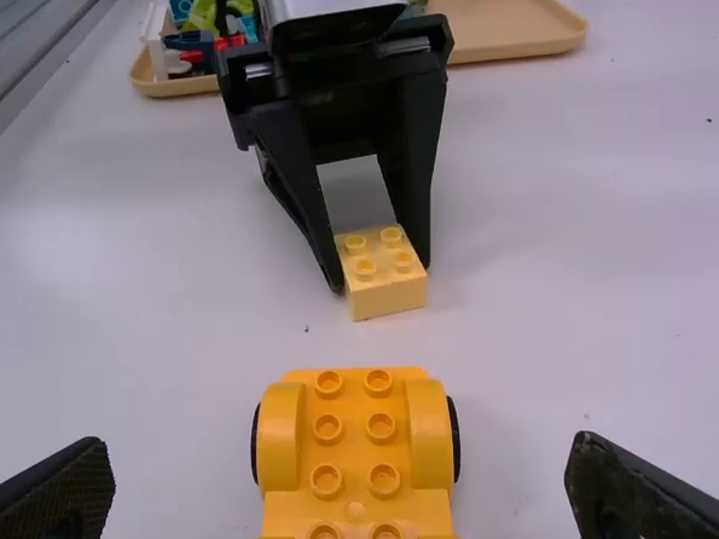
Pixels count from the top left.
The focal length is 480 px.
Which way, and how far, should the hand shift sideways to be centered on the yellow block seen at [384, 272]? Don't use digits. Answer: Right twenty millimetres.
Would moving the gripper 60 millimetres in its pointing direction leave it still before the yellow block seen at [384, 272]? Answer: Yep.
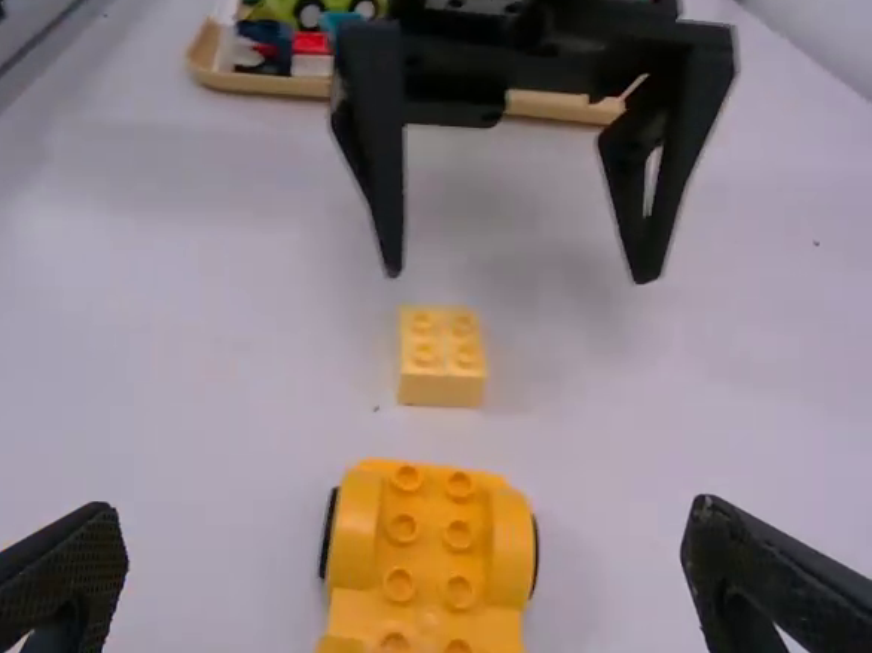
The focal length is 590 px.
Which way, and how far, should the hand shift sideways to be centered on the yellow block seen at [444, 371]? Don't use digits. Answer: Right sixteen millimetres.
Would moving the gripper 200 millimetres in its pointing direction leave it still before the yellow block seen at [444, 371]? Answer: Nope.
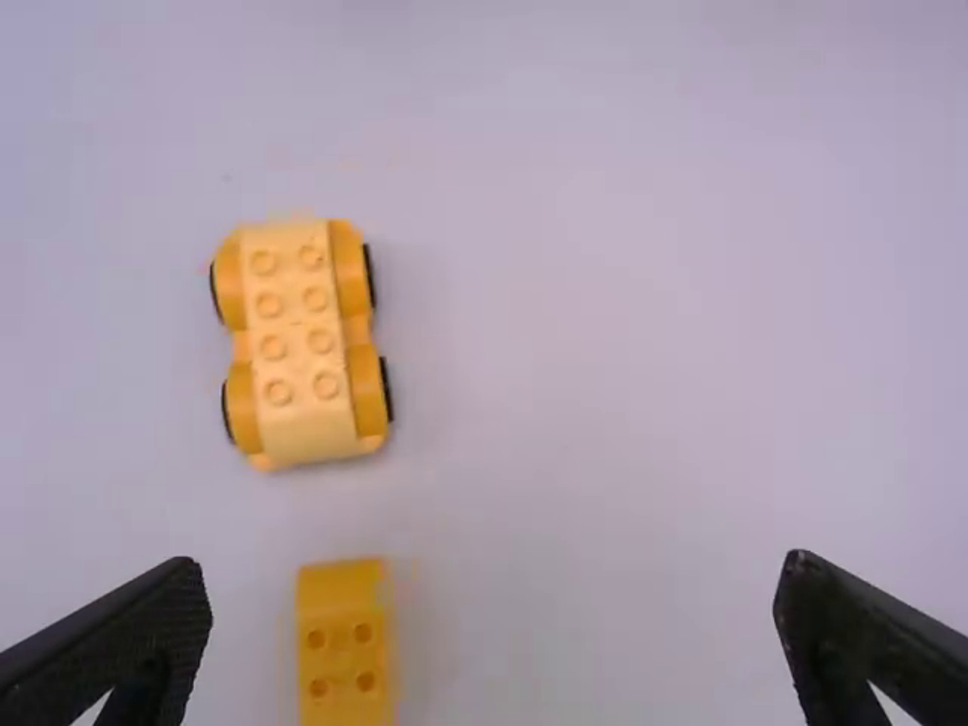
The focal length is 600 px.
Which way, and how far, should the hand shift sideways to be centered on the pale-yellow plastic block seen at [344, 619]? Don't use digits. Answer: Left forty-nine millimetres.
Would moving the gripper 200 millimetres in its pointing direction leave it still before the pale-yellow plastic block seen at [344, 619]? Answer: Nope.
